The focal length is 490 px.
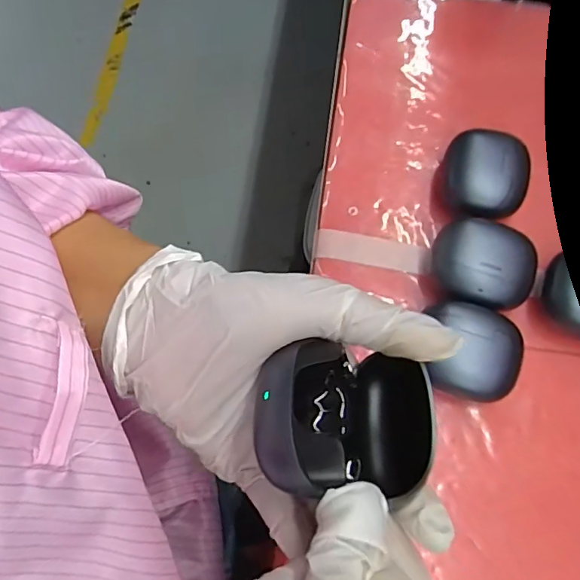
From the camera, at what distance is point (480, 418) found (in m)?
0.27

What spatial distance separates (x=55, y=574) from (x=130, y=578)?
26mm

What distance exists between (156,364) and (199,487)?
134 mm

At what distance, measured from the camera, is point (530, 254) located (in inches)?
10.83

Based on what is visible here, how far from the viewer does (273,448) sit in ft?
0.55

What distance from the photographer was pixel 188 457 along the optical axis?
0.965 feet

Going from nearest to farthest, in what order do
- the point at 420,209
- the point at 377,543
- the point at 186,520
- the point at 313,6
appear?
the point at 377,543, the point at 186,520, the point at 420,209, the point at 313,6

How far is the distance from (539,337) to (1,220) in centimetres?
27.3

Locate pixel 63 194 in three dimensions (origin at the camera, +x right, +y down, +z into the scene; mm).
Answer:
(-103, -43, 225)

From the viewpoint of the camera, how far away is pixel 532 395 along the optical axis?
27.6 centimetres

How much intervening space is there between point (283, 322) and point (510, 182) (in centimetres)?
18.9

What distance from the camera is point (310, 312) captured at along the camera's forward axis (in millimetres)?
181

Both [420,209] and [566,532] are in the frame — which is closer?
[566,532]

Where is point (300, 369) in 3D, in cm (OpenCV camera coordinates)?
(0.4, 2.8, 17.6)

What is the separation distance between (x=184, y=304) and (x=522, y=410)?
0.657 feet

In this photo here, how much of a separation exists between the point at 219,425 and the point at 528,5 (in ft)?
1.26

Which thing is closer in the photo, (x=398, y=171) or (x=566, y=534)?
(x=566, y=534)

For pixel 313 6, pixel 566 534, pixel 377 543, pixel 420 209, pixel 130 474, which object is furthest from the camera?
pixel 313 6

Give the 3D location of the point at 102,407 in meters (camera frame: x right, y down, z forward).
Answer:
(-0.064, 0.040, 0.169)

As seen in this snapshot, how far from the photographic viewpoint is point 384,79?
353 millimetres

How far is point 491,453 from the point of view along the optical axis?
0.27m

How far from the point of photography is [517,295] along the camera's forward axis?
0.27 metres
